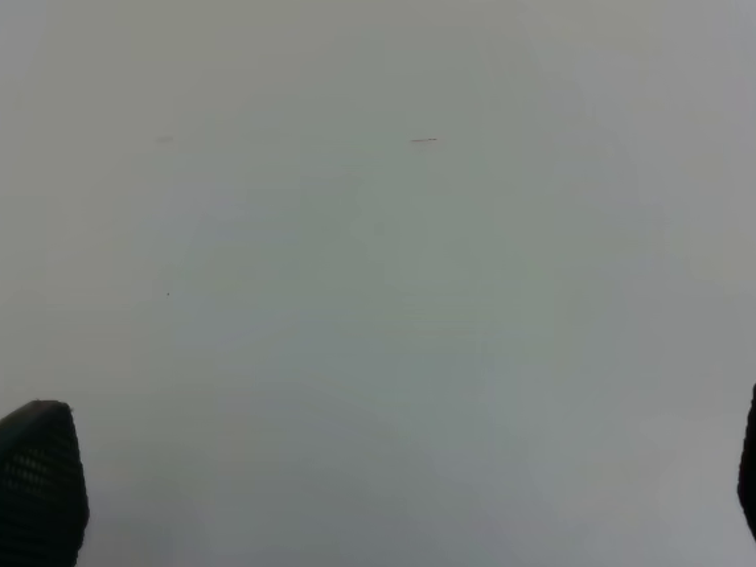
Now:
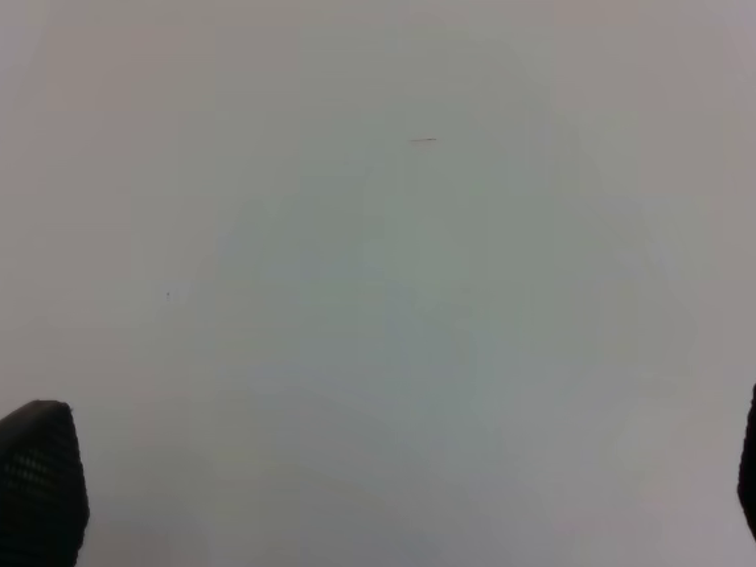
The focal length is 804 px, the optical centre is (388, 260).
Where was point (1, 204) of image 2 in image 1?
[2, 202]
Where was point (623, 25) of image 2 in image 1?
[624, 26]
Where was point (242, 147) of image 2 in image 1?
[243, 146]
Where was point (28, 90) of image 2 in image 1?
[29, 88]
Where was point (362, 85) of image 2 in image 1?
[364, 85]
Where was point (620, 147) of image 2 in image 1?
[621, 148]
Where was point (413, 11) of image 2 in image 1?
[414, 11]
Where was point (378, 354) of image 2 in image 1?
[378, 354]
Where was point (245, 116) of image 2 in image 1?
[246, 116]
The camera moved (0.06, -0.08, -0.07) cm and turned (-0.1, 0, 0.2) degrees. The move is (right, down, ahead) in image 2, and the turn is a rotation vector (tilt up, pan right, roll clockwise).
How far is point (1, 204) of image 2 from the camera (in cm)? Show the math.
Match in image 1: (2, 202)
Lens distortion: small
Corrected for the turn = (2, 202) rotated by (0.1, 0, -0.2) degrees = (2, 202)
Disparity in y = 202 - 204 = -2 px, too small to triangulate
Estimated depth ≈ 42.9 cm
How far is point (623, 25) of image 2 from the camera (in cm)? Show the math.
Match in image 1: (624, 26)
Lens distortion: small
Corrected for the turn = (624, 26) rotated by (0.1, 0, -0.2) degrees = (623, 24)
Disparity in y = 24 - 25 = -1 px, too small to triangulate
Estimated depth ≈ 49.3 cm
